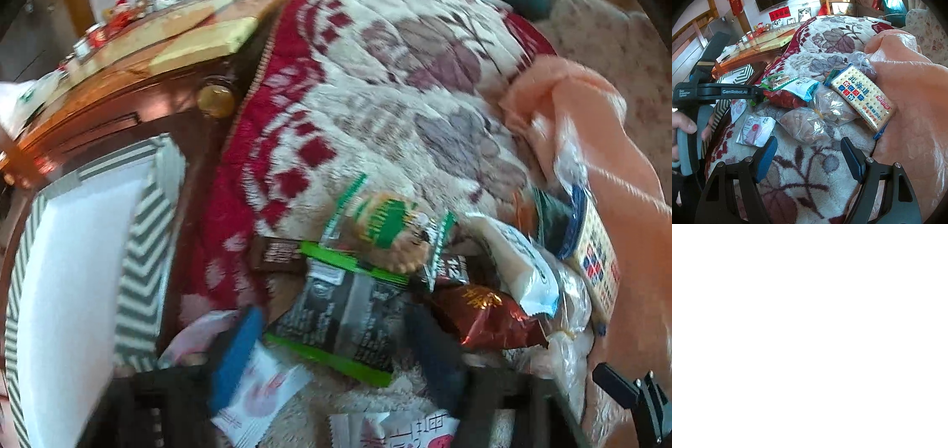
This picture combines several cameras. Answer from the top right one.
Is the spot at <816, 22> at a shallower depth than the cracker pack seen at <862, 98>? No
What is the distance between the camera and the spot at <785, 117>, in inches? 5.8 inches
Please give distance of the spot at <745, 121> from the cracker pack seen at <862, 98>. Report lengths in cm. 21.6 centimeters
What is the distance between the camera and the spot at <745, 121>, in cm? 18.9 centimeters
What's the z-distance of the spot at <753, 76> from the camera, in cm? 31.5 centimeters
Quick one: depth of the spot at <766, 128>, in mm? 161 millimeters
